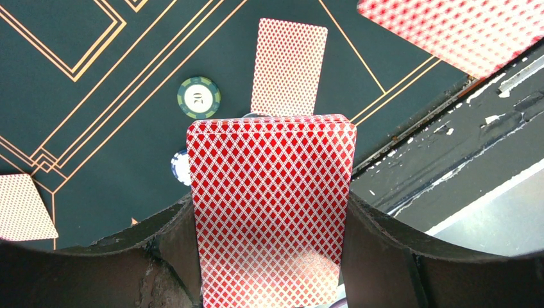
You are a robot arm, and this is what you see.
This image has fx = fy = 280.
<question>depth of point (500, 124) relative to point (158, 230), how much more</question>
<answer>21.0 centimeters</answer>
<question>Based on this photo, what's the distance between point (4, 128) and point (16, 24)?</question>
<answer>10.5 centimeters</answer>
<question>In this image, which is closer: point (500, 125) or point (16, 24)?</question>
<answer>point (16, 24)</answer>
